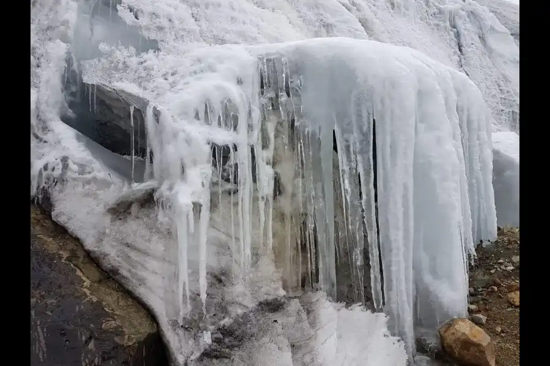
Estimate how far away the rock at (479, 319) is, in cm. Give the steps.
Opposite edges: (470, 316), (486, 321)
True span ≈ 12.3 cm
Apparent span = √((486 − 470)² + (321 − 316)²) = 17 px
Focal length ≈ 310 px
Distance from the camera = focal length × true span / apparent span = 310 × 12.3 / 17 = 224.3 cm
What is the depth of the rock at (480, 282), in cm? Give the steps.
Opposite edges: (470, 282), (491, 281)
True span ≈ 19.3 cm
Apparent span = √((491 − 470)² + (282 − 281)²) = 21 px
Distance from the camera = focal length × true span / apparent span = 310 × 19.3 / 21 = 284.9 cm
